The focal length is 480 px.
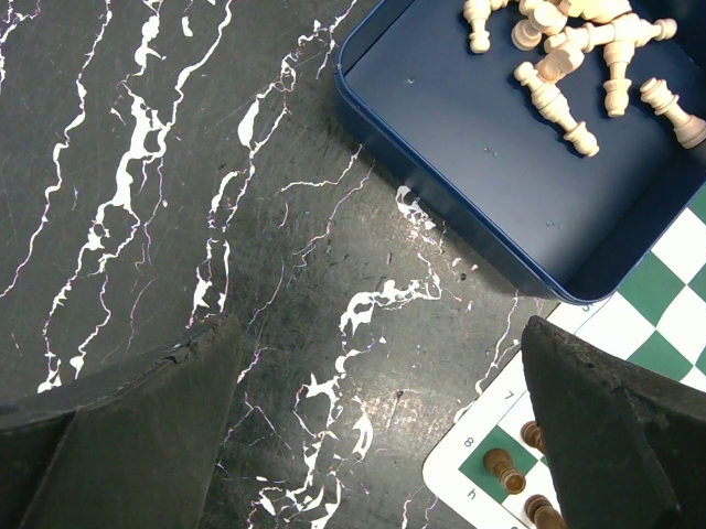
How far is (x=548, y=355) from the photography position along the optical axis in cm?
12.0

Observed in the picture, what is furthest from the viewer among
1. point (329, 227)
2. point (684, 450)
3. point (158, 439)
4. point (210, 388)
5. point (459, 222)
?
point (329, 227)

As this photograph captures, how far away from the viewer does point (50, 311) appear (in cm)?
27.9

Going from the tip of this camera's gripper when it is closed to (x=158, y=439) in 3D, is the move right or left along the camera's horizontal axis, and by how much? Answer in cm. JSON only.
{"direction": "left", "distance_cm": 4.7}

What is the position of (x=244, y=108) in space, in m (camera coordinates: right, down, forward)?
(-0.062, -0.090, 0.279)

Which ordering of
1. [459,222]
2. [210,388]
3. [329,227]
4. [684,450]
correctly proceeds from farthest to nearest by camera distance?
[329,227] → [459,222] → [210,388] → [684,450]

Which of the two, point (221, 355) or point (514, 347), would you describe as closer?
point (221, 355)

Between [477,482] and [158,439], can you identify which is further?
[477,482]

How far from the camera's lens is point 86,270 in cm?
27.9

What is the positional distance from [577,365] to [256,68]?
24.6cm

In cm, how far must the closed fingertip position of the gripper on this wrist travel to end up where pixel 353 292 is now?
13.4

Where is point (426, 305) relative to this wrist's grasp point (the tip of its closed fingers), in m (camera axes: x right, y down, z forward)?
(0.036, 0.006, 0.136)

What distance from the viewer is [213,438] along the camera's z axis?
0.419ft

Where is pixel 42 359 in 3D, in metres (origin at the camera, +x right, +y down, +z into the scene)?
(-0.174, 0.054, 0.279)

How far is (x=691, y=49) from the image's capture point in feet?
0.91

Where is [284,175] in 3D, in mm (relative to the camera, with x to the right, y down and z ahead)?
(-39, -51, 281)

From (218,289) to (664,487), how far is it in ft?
0.81

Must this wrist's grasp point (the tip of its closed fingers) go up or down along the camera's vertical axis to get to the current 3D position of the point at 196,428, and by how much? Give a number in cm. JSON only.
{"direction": "down", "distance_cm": 2.0}

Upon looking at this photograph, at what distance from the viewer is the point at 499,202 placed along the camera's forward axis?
0.926ft

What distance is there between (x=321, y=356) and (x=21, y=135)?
20.8cm

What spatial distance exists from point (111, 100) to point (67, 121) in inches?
1.06

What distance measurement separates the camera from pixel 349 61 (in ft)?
0.84

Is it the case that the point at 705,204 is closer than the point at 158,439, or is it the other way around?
the point at 158,439

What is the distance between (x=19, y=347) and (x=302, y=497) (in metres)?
0.18

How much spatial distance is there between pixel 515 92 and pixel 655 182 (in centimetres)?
10.3

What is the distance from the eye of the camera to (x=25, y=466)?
6.3 centimetres

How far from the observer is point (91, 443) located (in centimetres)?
7.6
